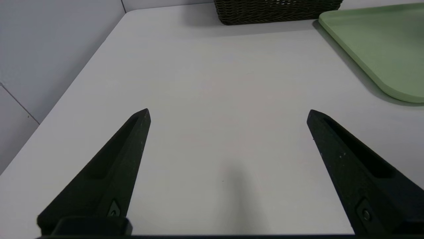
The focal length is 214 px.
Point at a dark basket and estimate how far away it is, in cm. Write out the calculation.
Location: (278, 11)
Edge pixels: (217, 12), (321, 12)
Span in the image = 321 - 217 = 104 px
True span: about 20.9 cm
Distance from the camera = focal length * true span / span in the image = 214 * 20.9 / 104 = 43.0 cm
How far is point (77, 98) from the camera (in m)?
0.31
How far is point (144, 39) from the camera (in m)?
0.43
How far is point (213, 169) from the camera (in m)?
0.21
